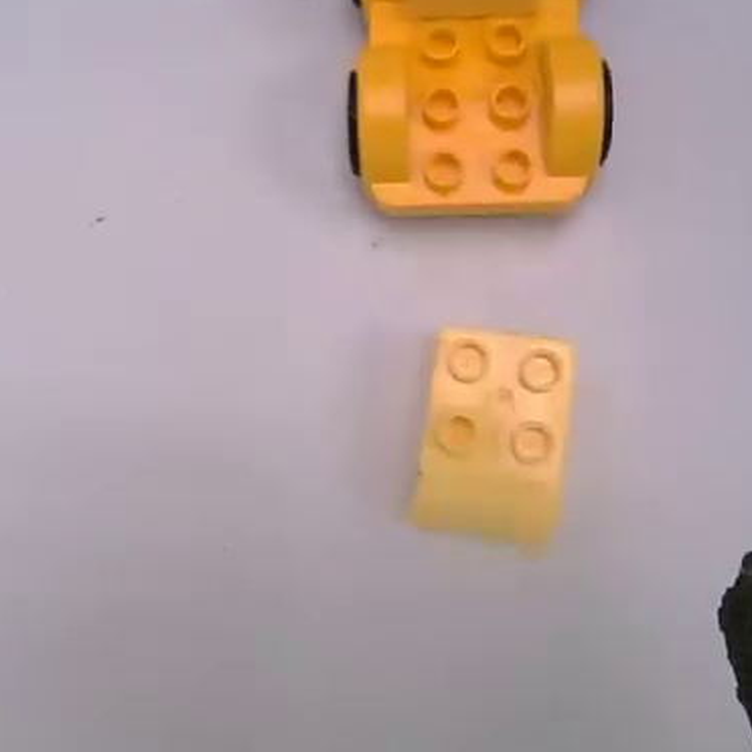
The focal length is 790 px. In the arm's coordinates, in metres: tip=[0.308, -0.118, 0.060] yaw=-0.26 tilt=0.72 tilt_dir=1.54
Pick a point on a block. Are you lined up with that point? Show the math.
Block: pixel (493, 450)
Spot straight below the gripper: (420, 546)
Gap right in the picture: about 0.018 m
Gap up in the picture: about 0.020 m
Picture right, in the arm's axes = (cos(yaw), sin(yaw)) = (cos(-0.26), sin(-0.26)) = (0.966, -0.257)
Picture up, in the arm's axes = (-sin(yaw), cos(yaw)) = (0.257, 0.966)
Move = gap right * picture right + gap up * picture up = 0.018 * (0.966, -0.257) + 0.020 * (0.257, 0.966) = (0.023, 0.015) m
Goal = tip + move = (0.308, -0.118) + (0.023, 0.015) = (0.331, -0.103) m
Length of the move = sqrt(0.023^2 + 0.015^2) = 0.027 m
Lined up (within 0.02 m)? 0.027 >= 0.02, so no
